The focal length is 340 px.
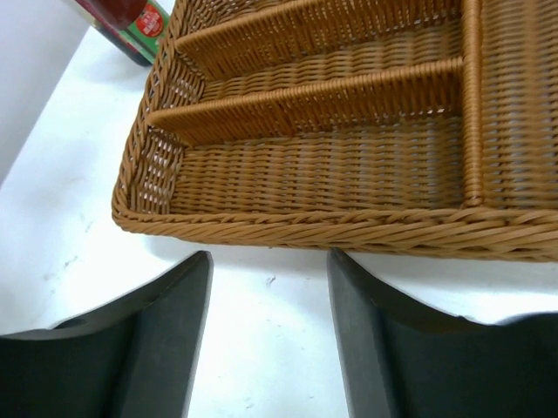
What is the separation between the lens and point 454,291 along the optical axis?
202 mm

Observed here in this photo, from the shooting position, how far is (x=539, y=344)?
1.28 inches

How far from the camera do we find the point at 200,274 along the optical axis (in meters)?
0.129

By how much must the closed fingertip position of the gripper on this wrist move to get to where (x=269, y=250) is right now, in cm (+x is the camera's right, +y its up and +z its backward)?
(-0.3, -1.1, -12.2)

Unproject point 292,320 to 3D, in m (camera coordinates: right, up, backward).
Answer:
(0.009, -0.077, -0.243)

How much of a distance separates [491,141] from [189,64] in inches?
11.02

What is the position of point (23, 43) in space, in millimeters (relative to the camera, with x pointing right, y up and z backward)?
(-447, 292, -589)

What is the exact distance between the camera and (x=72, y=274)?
381 mm

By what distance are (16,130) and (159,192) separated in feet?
1.578

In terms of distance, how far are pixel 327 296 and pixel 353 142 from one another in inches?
4.55

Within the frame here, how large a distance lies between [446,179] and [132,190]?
0.241 m

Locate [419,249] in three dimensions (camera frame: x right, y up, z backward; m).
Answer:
(0.083, -0.022, -0.203)

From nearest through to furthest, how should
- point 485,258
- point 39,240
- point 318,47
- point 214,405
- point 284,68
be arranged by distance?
point 485,258 → point 214,405 → point 318,47 → point 284,68 → point 39,240

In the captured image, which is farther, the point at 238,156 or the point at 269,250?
the point at 238,156

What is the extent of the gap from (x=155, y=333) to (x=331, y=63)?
276 mm

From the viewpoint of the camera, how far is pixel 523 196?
0.197 m

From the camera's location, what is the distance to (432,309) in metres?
0.083

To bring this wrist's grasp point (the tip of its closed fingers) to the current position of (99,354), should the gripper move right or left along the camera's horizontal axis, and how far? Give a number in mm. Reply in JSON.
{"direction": "left", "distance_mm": 26}

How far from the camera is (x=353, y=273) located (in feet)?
0.357

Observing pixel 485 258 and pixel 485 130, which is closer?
pixel 485 258

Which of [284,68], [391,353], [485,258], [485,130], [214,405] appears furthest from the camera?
[284,68]

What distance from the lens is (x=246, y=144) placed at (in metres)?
0.308

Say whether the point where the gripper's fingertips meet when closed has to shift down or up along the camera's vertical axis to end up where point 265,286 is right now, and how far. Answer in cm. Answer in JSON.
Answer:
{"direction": "down", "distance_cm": 3.7}

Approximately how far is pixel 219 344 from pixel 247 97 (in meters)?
0.188

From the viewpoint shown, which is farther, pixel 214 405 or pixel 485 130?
pixel 214 405

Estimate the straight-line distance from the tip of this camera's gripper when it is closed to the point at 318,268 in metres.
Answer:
0.105

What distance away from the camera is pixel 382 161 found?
0.245 m
